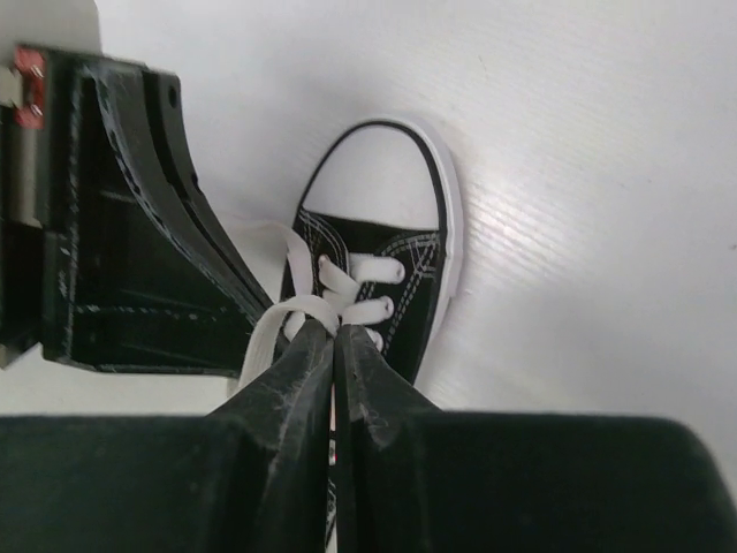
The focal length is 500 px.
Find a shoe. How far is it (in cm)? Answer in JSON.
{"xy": [378, 213], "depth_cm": 22.5}
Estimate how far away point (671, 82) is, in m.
0.224
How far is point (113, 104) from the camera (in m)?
0.140
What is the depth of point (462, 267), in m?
0.244
